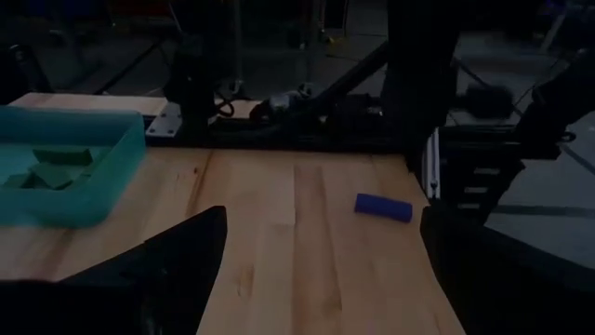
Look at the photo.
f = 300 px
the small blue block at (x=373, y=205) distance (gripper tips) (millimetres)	318
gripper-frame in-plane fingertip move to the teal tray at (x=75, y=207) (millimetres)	left by 278 and down by 108
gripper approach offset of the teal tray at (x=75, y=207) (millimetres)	221
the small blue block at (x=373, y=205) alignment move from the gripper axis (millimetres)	right by 90 and down by 131
